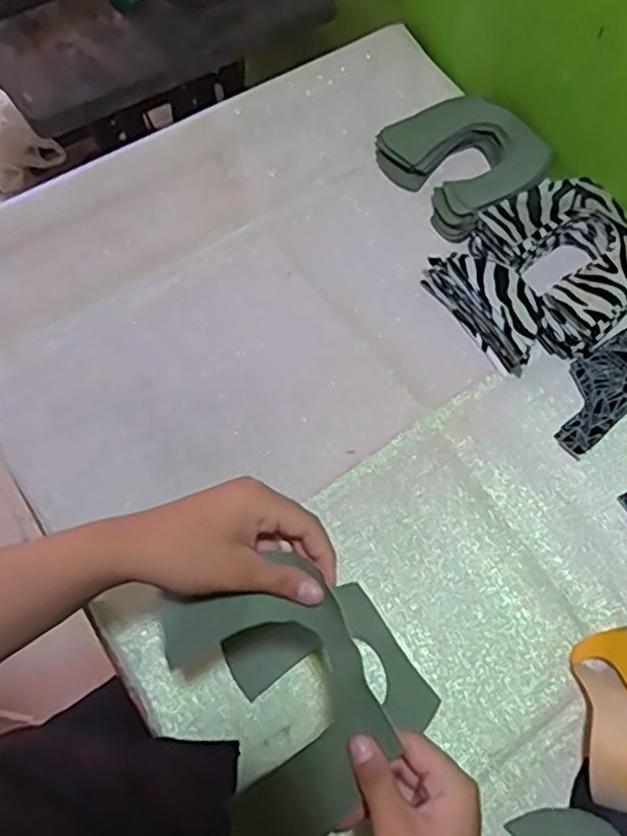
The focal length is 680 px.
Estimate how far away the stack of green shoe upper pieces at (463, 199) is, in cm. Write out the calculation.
Edge pixels: (432, 226), (544, 141)
Real size ≈ 14.8 cm
Size in the image = √((544 - 432)² + (226 - 141)²) = 141 px
Distance = focal length × real size / size in the image = 680 × 14.8 / 141 = 71.4 cm
